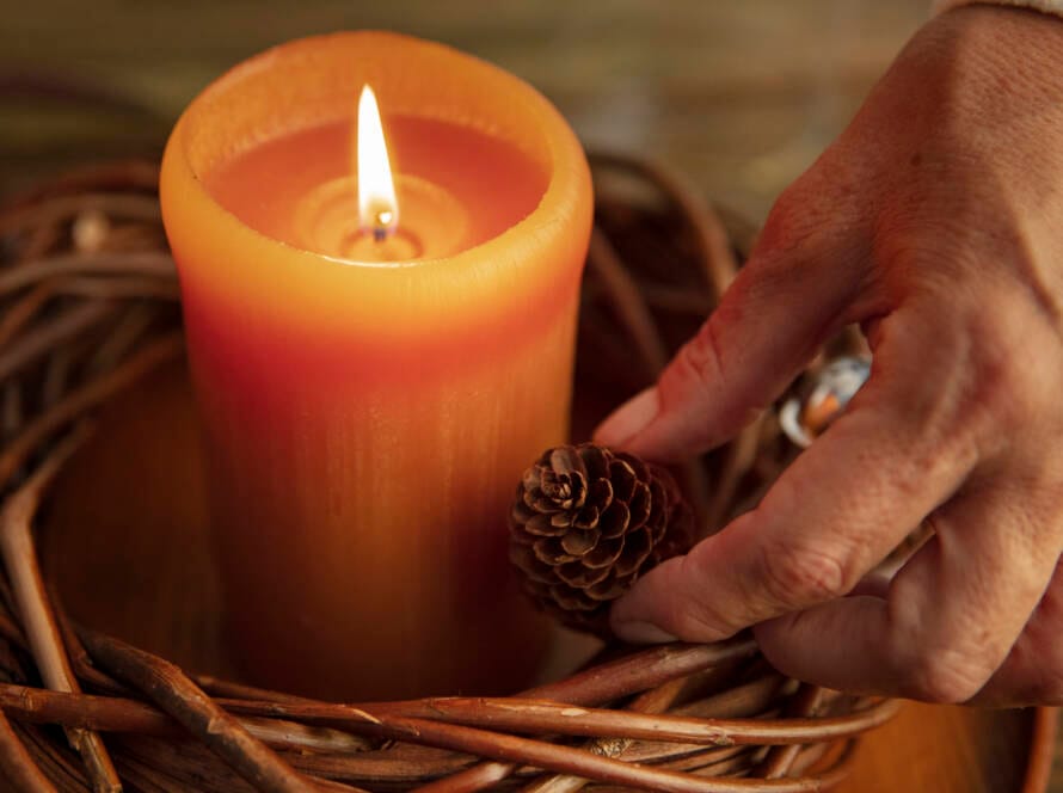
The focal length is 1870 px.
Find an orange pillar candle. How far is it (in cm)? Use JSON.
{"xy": [376, 357], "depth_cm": 28.9}
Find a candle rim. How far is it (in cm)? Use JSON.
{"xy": [522, 231], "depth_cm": 29.2}
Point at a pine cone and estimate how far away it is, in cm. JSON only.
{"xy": [593, 529], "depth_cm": 29.7}
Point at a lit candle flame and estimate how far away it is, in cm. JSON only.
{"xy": [374, 172], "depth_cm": 30.5}
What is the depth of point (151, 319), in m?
0.399
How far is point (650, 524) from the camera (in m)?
0.303
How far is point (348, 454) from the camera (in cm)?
30.1
